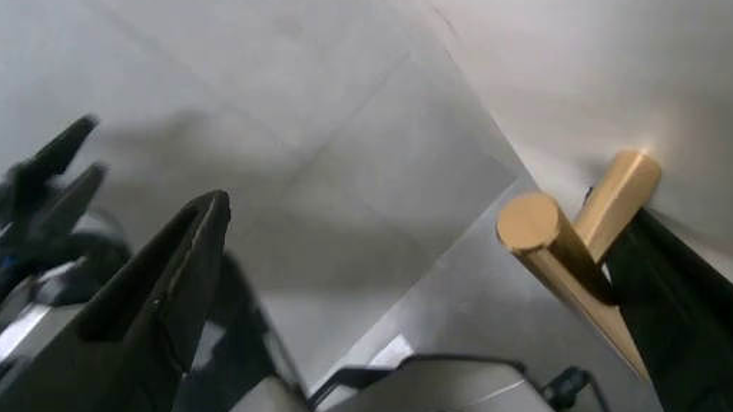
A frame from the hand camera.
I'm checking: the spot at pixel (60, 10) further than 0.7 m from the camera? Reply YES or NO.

NO

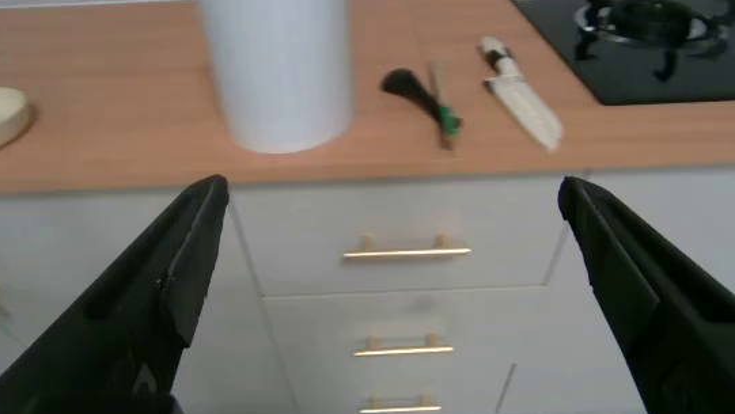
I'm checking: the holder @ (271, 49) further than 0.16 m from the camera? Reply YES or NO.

YES

